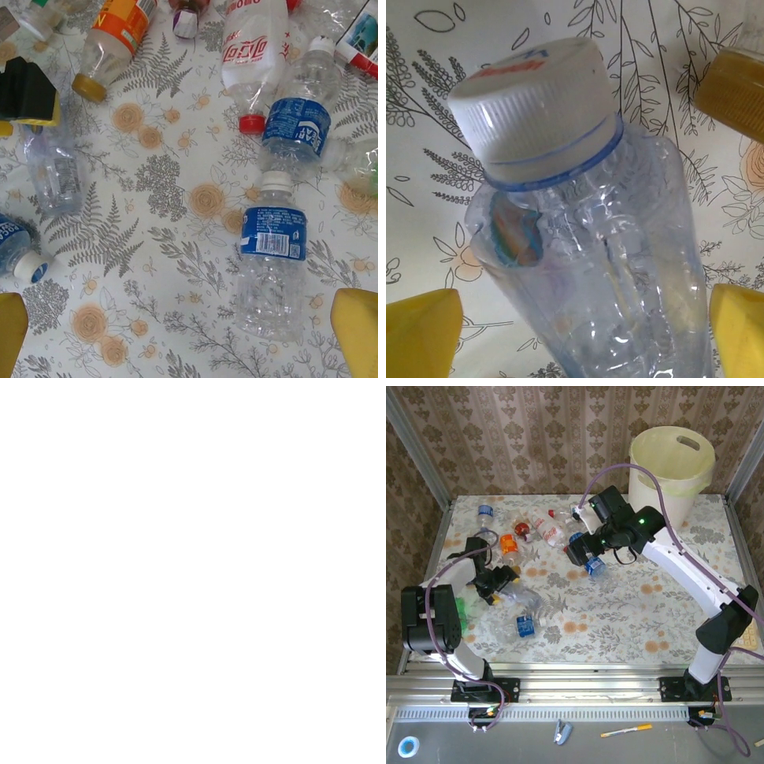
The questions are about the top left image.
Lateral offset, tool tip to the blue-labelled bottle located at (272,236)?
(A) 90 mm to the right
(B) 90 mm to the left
(A)

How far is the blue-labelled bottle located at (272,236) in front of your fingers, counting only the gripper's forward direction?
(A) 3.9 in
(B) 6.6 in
(B)

